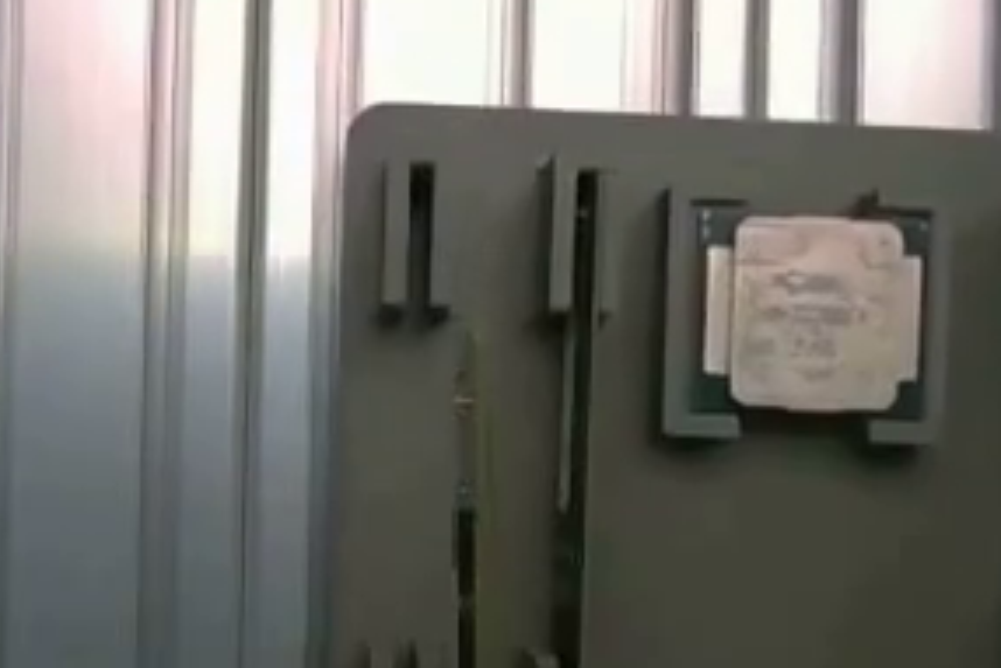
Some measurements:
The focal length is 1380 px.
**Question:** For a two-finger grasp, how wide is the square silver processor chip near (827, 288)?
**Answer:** 4.4 centimetres

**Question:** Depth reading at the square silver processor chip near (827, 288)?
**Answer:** 31.0 centimetres

